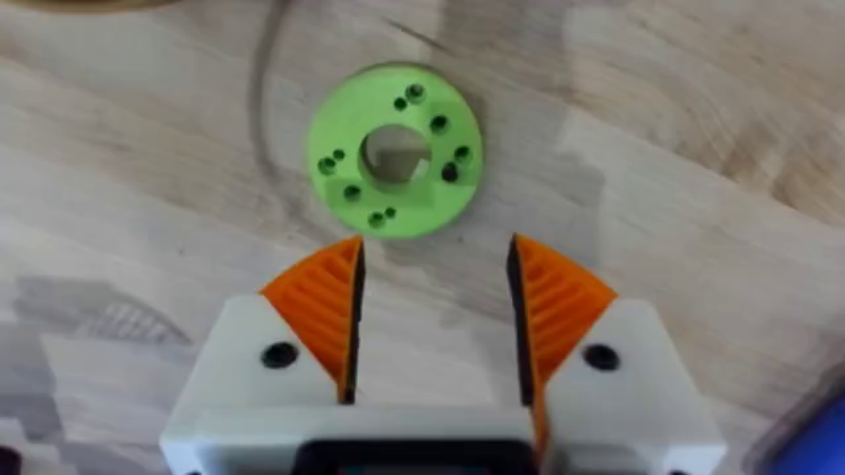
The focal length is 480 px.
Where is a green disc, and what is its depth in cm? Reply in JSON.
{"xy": [394, 94], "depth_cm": 22.8}
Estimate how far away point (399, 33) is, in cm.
23.6
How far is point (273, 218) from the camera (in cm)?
27.7
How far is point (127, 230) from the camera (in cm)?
27.8
